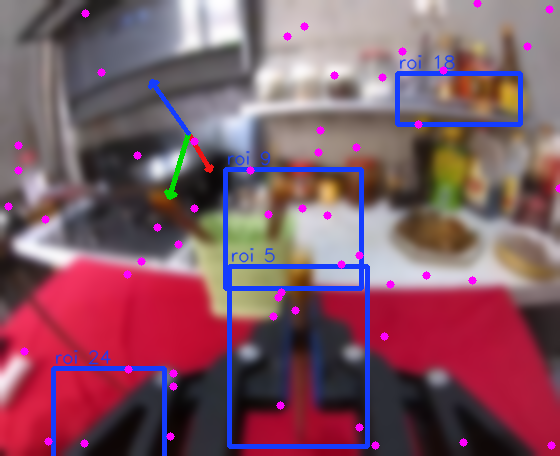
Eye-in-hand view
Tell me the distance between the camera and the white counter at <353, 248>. Roughly 56.2 centimeters from the viewpoint.
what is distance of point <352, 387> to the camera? It's 6.5 centimeters away.
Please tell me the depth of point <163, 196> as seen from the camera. Estimated at 27.4 centimeters.
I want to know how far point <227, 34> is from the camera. Depth: 63.2 centimeters.
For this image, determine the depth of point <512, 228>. Maybe 46.5 centimeters.
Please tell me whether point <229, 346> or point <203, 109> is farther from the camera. Point <203, 109>, by depth.
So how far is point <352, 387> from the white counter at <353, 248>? Around 51.4 centimeters.
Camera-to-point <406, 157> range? Its depth is about 72.6 centimeters.
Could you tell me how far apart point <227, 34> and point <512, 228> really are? The distance is about 90.6 centimeters.
